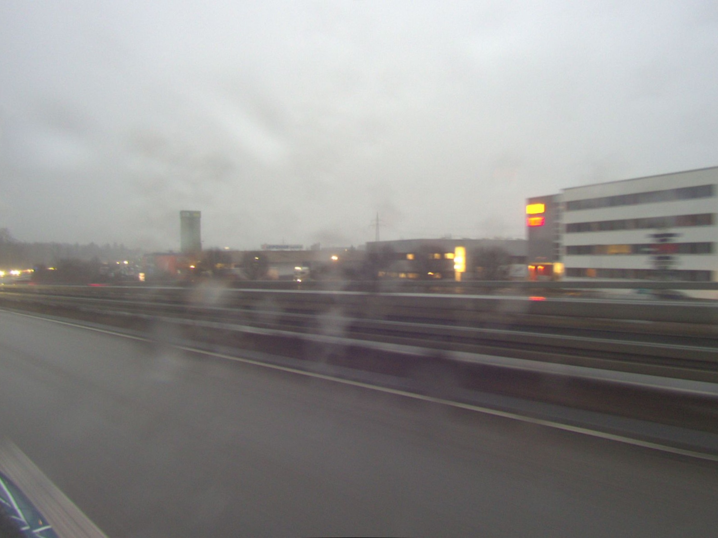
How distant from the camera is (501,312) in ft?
19.7

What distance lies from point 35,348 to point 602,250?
68.6 meters

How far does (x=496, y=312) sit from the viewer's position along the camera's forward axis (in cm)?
605

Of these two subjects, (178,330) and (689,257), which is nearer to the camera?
(178,330)

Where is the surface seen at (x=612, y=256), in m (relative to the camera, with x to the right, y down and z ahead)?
(35.61, -1.71, 62.62)

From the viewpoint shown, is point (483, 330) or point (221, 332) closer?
point (483, 330)

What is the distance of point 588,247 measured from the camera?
6531 centimetres

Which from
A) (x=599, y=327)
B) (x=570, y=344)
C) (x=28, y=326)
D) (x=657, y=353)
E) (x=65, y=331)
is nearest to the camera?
(x=657, y=353)

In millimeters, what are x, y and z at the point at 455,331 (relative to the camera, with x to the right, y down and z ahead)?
(1332, 835, 6181)

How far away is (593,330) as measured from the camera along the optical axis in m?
5.69

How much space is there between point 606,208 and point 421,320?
2600 inches

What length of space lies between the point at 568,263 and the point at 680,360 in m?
70.2

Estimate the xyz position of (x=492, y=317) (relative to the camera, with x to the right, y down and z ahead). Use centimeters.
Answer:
(183, 65, 615)

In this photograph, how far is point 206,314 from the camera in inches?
411

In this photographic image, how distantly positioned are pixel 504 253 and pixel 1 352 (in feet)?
157

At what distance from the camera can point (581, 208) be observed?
2623 inches

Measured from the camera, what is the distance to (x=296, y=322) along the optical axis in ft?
27.1

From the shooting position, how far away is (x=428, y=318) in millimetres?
6847

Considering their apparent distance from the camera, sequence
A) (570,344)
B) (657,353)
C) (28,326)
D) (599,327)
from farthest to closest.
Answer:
1. (28,326)
2. (599,327)
3. (570,344)
4. (657,353)

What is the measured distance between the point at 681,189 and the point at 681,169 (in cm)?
244

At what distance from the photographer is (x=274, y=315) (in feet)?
28.6

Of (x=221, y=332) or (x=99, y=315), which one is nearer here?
(x=221, y=332)

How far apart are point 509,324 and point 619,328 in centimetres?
154
